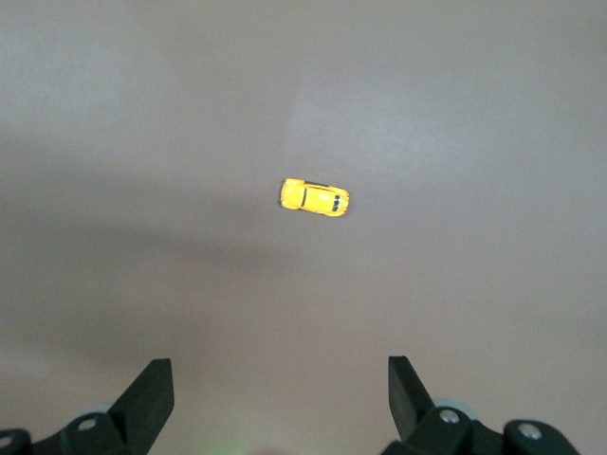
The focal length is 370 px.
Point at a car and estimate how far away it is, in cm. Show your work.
Pixel: (314, 197)
Edge pixels: (280, 191), (348, 204)
Apparent size = √((348 - 280)² + (204 - 191)²) = 69 px
Real size ≈ 10.6 cm
Distance from the camera = focal length × real size / apparent size = 370 × 10.6 / 69 = 56.8 cm
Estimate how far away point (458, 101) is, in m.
0.555
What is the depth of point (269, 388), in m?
0.652
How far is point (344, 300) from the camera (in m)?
0.619
